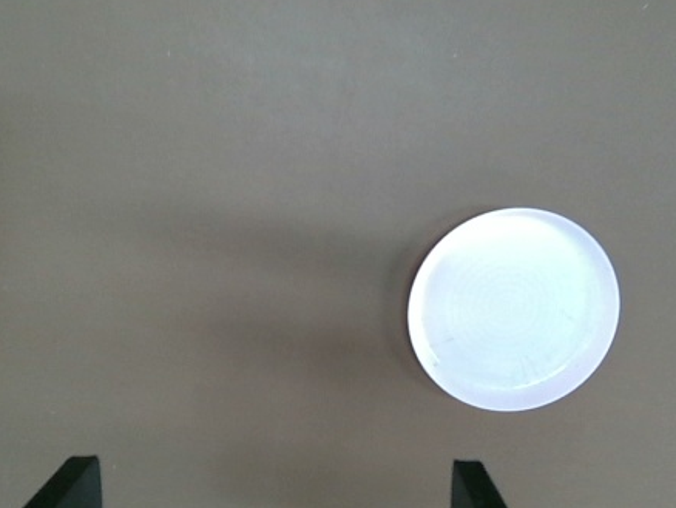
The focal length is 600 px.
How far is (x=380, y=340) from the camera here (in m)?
0.547

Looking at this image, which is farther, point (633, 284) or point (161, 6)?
point (633, 284)

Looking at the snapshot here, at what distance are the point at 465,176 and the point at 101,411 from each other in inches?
15.71

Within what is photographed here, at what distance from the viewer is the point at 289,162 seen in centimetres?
51.6

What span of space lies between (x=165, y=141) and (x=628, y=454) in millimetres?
518

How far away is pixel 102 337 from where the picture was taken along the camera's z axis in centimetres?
54.2

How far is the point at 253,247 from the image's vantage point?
20.83 inches

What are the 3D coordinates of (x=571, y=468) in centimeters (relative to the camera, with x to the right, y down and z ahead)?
(22.4, 20.6, 57.4)

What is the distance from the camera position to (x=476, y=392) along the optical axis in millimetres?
548

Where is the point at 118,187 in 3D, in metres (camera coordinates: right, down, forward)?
(-0.192, -0.058, 0.517)

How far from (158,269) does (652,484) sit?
511 millimetres

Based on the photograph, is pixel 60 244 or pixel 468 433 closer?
pixel 60 244

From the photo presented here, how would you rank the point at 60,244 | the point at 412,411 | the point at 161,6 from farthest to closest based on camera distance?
the point at 412,411 > the point at 60,244 > the point at 161,6

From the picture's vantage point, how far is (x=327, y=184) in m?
0.520

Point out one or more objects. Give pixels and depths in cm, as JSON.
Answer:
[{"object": "white plate", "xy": [514, 309], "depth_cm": 54.1}]

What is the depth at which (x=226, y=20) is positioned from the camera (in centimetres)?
49.3

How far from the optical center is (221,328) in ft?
1.780

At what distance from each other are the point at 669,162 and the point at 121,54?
477 millimetres
